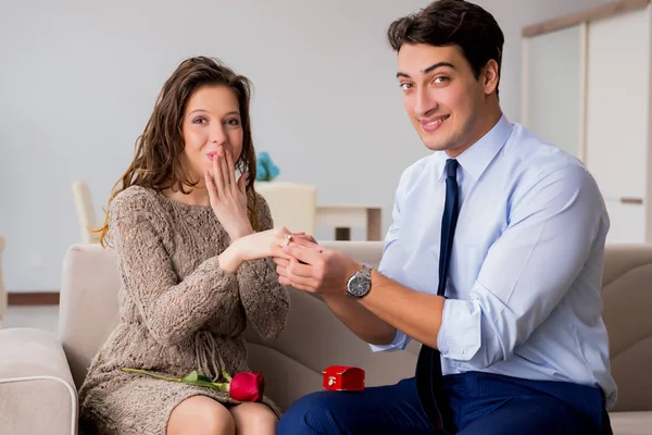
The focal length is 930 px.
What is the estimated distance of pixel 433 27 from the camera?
5.69 ft

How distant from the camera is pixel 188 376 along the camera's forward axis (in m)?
1.89

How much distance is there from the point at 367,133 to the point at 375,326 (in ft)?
19.2

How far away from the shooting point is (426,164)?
6.51ft

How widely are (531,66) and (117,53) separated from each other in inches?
133

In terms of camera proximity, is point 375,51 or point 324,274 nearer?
point 324,274

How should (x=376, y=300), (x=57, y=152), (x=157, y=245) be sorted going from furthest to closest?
(x=57, y=152), (x=157, y=245), (x=376, y=300)

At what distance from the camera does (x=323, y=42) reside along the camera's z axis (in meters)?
7.59

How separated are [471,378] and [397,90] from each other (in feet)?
20.2

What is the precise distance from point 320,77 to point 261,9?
72 centimetres

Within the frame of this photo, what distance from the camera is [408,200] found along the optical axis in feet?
6.46

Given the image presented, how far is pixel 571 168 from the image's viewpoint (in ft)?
5.52

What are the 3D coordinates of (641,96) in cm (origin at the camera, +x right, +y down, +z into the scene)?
(211, -81, 623)

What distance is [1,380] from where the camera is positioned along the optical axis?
163 cm

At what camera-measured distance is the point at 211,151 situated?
2031 millimetres

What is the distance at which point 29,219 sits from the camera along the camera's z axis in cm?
702

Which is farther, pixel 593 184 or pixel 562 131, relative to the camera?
pixel 562 131

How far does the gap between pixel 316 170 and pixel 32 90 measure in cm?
229

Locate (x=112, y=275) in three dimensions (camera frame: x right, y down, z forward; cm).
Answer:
(-49, 13, 213)

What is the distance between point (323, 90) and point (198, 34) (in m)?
1.09

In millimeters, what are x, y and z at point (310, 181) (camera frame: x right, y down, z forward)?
(-128, -296, 7590)

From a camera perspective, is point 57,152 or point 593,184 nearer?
point 593,184

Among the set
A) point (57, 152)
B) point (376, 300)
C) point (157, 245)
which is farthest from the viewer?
point (57, 152)
